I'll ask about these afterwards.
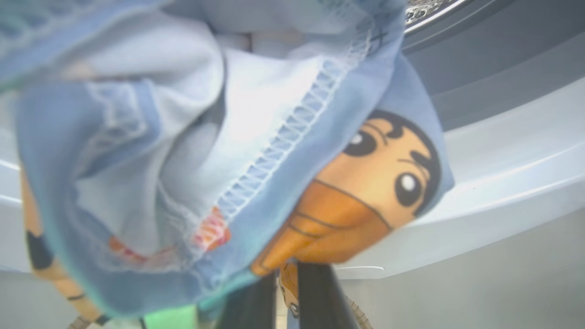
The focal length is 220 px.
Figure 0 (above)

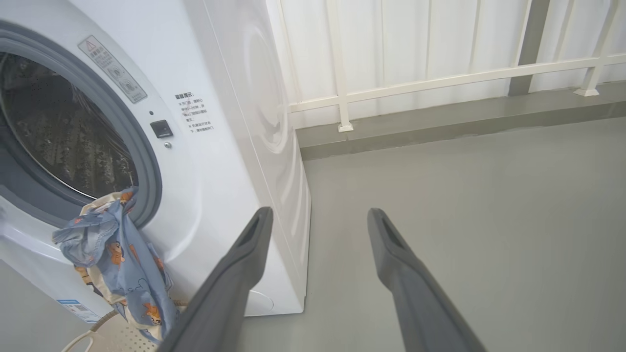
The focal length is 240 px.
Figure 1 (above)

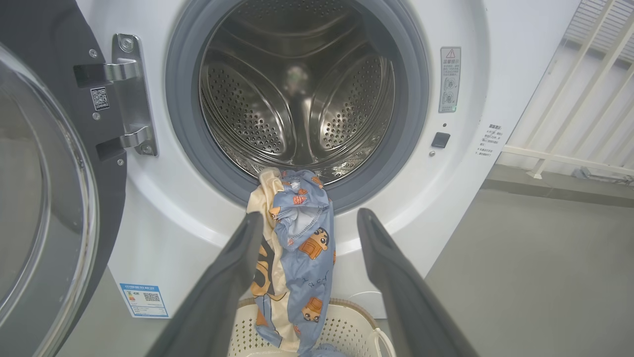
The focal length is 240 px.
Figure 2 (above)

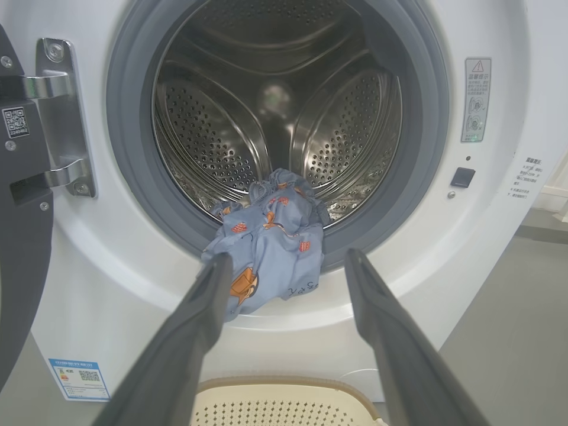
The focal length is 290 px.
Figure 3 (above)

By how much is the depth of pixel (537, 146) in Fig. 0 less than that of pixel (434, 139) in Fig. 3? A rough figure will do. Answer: 6 inches.
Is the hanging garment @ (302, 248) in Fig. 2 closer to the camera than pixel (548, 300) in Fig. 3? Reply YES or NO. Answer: YES.
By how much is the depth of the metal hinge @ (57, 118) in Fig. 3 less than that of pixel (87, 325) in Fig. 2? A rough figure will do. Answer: 8 inches.
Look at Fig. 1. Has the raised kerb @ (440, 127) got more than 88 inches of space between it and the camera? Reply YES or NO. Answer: NO.
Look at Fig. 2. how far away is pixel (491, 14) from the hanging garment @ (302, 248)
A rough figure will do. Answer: 15 inches.
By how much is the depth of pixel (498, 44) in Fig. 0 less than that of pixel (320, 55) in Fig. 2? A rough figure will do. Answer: 19 inches.
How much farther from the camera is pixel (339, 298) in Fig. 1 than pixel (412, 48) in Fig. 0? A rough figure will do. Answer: 17 inches.
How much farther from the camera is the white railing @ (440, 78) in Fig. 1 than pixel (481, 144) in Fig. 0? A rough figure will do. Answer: 37 inches.
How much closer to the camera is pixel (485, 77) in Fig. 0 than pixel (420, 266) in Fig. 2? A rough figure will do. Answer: 15 inches.
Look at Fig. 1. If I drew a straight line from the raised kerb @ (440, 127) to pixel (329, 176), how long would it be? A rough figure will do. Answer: 21 inches.
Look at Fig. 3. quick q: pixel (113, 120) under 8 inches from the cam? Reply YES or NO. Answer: NO.
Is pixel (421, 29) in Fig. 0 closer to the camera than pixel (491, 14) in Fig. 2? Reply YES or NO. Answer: YES.
